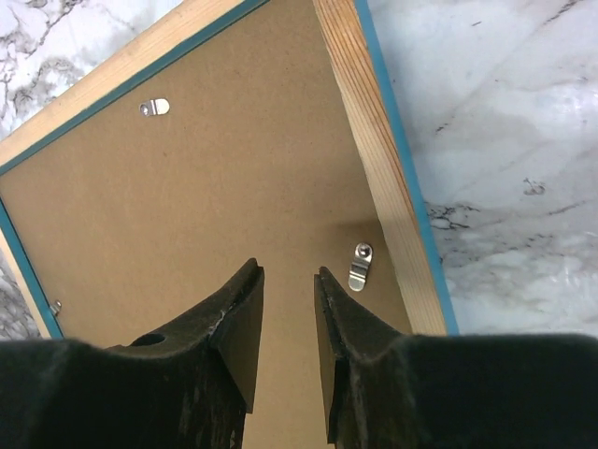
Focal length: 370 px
> In terms of depth, which comes first from the camera: the surface at <488, 241> or the surface at <92, 240>? Tell me briefly.
Closer: the surface at <488, 241>
> Please give distance of the surface at <544, 177> from the surface at <78, 244>. (Unit: cm) Tell me briefly.
About 30.3 centimetres, straight-line.
> Tell me the distance from the camera to the surface at <78, 244>. (Unit: cm) Tell me briefly.
About 28.1 centimetres from the camera.
> Please give distance of the surface at <24, 192> from the surface at <92, 240>. (Unit: cm) Tell me briefly.
Around 8.1 centimetres, point to point.
> Tell me which of the surface at <24, 192> and the surface at <544, 177> is more distant from the lens. Answer in a sentence.
I think the surface at <24, 192>.
> Less than 8 centimetres between the lens and the surface at <465, 94>?
No.
> What is the direct line distance between the surface at <111, 311> and the surface at <465, 94> (cm)? Tell me briefly.
Estimated: 28.7 centimetres.
> Estimate depth: the surface at <111, 311>. (Unit: cm) Tell me briefly.
Maybe 28.9 centimetres.
